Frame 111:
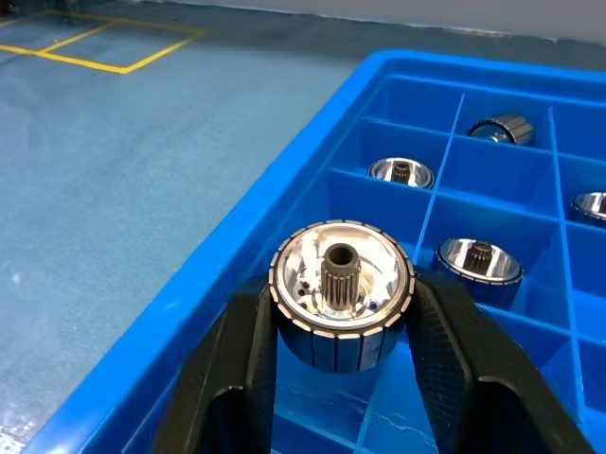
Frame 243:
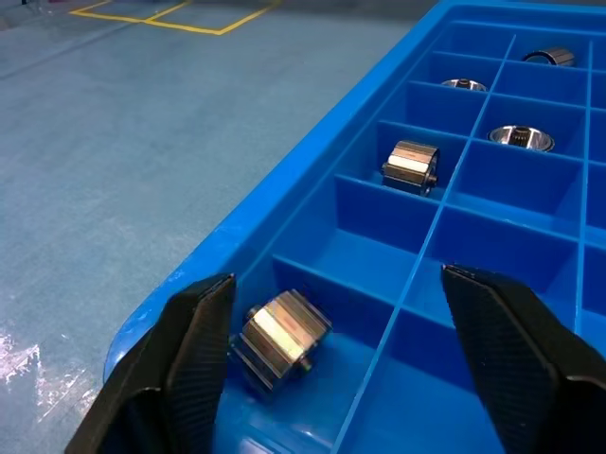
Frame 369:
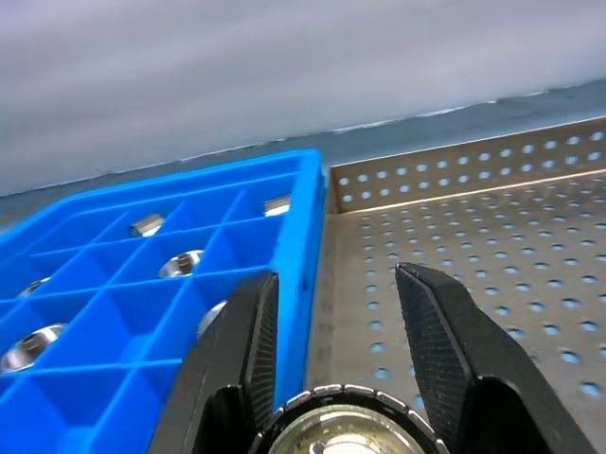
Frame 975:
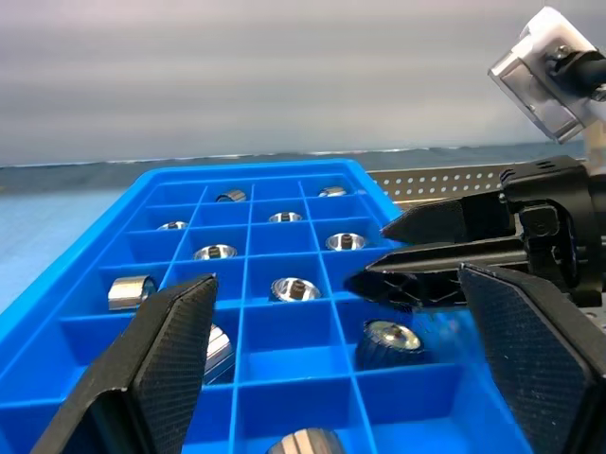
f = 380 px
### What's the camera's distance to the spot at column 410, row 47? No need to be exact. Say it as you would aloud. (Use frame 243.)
twenty-three centimetres

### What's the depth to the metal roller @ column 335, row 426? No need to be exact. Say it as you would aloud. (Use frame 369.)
seven centimetres

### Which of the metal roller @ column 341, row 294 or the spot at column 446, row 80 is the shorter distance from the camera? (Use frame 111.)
the metal roller @ column 341, row 294

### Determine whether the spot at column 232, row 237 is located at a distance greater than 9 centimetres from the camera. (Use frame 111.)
yes

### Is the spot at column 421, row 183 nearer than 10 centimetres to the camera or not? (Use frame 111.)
no

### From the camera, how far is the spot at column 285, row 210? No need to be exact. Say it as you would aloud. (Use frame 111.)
fourteen centimetres

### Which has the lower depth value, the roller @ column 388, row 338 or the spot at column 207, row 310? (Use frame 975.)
the spot at column 207, row 310

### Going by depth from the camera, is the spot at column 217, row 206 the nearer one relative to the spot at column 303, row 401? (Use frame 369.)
no

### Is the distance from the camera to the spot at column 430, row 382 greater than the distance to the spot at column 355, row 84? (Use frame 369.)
no

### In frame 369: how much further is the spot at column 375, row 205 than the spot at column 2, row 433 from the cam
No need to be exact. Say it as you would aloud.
sixteen centimetres

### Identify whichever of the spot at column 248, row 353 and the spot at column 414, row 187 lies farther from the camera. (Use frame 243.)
the spot at column 414, row 187

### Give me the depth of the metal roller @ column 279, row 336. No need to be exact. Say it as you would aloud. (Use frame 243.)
thirteen centimetres

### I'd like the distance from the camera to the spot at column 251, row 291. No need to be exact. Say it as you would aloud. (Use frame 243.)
fourteen centimetres

